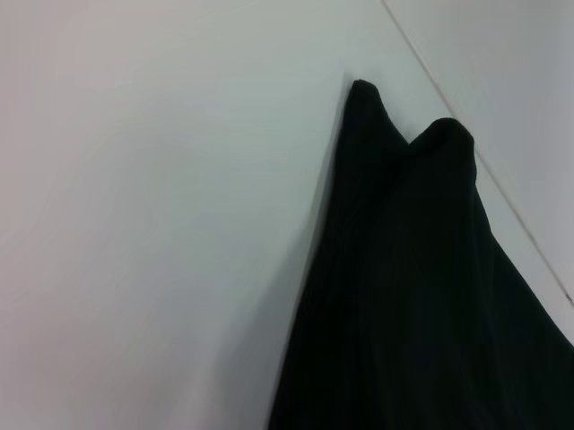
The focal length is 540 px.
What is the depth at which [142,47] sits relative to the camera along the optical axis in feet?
0.557

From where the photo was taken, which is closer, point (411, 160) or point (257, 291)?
point (257, 291)

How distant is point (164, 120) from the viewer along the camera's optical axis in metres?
0.172

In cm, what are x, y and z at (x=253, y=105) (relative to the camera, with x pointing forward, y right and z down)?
(20.7, -1.0, -4.3)

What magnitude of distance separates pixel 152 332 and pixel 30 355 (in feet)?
0.113

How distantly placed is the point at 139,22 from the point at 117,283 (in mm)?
81

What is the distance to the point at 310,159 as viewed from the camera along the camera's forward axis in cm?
23.0

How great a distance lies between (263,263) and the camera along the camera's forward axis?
0.196 metres

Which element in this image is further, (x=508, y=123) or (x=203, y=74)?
(x=508, y=123)

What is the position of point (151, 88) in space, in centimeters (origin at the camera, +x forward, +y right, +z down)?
(17.0, -4.0, -4.0)

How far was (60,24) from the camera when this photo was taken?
14.9 centimetres

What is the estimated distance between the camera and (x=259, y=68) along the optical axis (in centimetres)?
21.3

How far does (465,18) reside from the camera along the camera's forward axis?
408 mm

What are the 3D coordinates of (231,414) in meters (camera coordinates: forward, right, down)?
(0.173, -0.015, 0.062)

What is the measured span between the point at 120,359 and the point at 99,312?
14mm

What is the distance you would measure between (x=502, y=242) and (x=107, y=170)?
323 mm

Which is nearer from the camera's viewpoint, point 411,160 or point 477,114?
point 411,160

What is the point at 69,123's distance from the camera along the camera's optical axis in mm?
147

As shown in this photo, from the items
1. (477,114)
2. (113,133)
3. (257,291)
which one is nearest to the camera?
(113,133)

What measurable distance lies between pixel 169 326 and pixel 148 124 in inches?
2.40

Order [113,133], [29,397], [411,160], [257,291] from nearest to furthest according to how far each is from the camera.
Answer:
[29,397] → [113,133] → [257,291] → [411,160]

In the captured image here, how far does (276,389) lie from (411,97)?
0.647 feet

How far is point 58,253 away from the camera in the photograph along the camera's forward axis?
138mm
